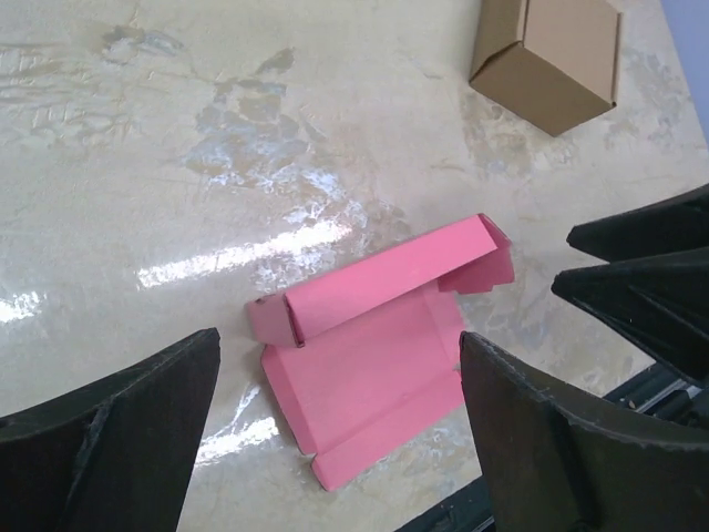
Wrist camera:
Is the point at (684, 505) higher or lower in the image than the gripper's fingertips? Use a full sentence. In the image, the point at (684, 505) appears lower than the gripper's fingertips.
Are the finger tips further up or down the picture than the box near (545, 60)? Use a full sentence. The finger tips are further down in the picture.
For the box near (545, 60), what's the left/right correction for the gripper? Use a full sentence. The lateral offset of the box near (545, 60) from the gripper fingertips is 0.153 meters to the right.
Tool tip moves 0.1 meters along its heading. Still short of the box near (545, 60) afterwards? yes
